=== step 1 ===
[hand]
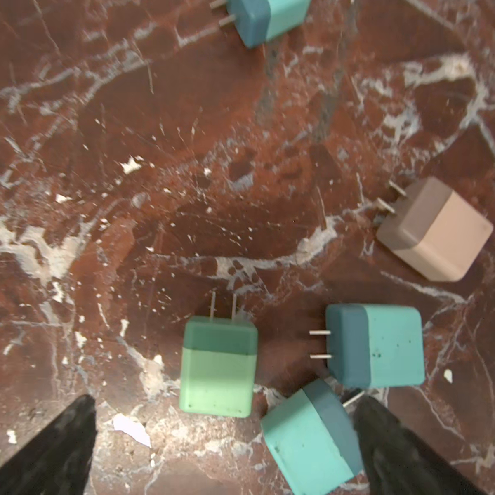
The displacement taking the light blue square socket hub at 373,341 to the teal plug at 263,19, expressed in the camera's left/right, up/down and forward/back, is 2.3 in to the left, 7.2 in up and 0.9 in forward.
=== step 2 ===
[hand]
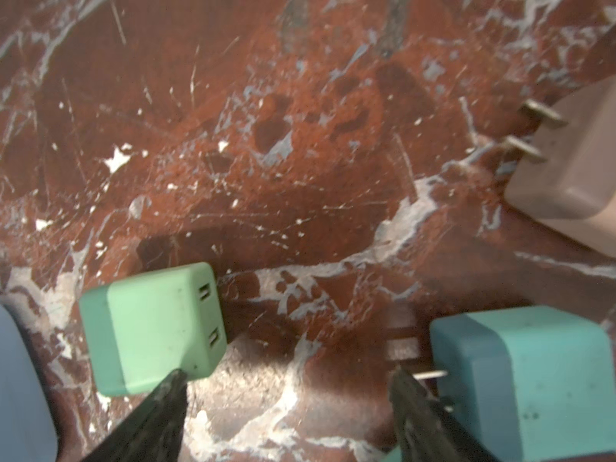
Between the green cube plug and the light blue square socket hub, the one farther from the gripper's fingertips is the light blue square socket hub.
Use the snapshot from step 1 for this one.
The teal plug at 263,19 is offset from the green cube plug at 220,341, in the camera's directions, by 1.1 in to the right, 7.2 in up and 0.8 in forward.
